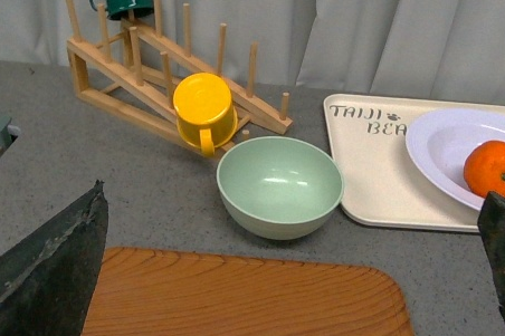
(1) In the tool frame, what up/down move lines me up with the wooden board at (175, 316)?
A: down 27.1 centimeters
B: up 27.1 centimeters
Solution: A: down 27.1 centimeters
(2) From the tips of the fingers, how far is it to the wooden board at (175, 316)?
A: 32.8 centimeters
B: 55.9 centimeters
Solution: A: 32.8 centimeters
